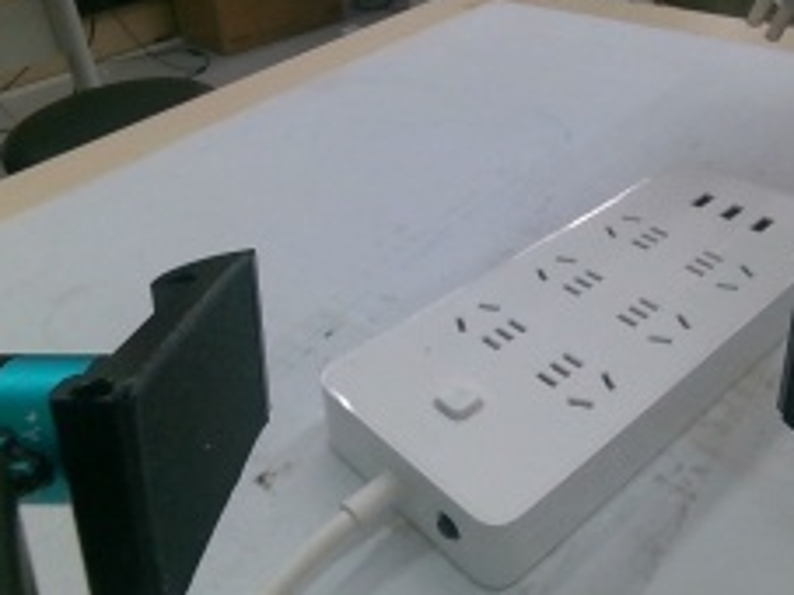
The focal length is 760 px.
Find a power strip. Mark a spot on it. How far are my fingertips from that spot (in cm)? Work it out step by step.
Where the fingertips would meet: at (523, 340), depth: about 11.4 cm
Power strip: at (533, 386), depth: about 24.1 cm
Ahead = object depth - fingertip depth = 24.1 - 11.4 = 12.7 cm
Right of the fingertips: about 1.4 cm
Down from the fingertips: about 2.3 cm
Total distance = sqrt(ahead^2 + right^2 + down^2) = sqrt(12.7^2 + 1.4^2 + 2.3^2) = 13.0 cm
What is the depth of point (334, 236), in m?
0.372
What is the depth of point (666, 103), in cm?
48.6
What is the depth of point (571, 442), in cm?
22.2
